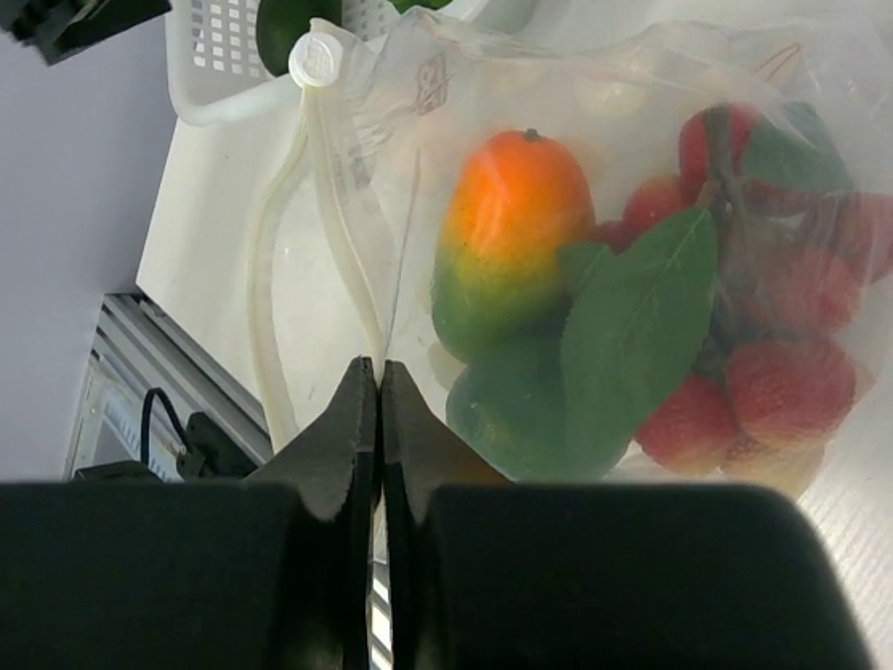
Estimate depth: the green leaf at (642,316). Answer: 20.4 centimeters
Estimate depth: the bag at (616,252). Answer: 22.6 centimeters
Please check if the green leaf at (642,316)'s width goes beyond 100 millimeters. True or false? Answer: false
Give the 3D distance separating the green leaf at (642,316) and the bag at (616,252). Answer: 3.1 centimeters
